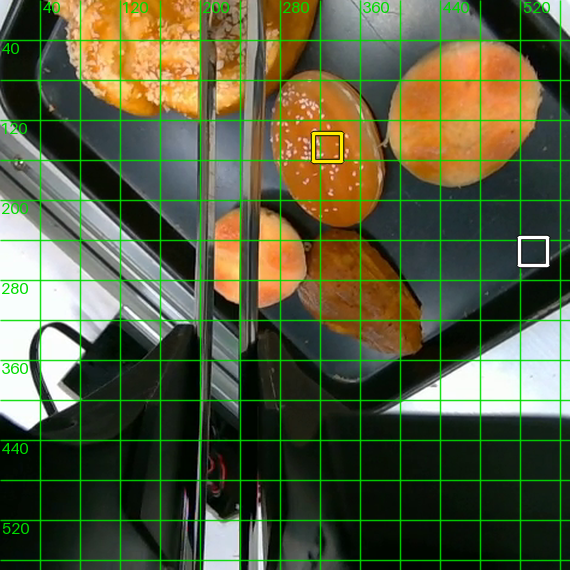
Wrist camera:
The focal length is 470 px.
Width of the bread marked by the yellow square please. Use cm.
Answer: Around 5.4 centimeters
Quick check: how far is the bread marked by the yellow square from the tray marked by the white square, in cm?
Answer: Around 13.7 centimeters
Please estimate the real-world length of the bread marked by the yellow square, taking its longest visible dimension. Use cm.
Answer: Around 8.4 centimeters
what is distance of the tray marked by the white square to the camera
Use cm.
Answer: Around 26.6 centimeters
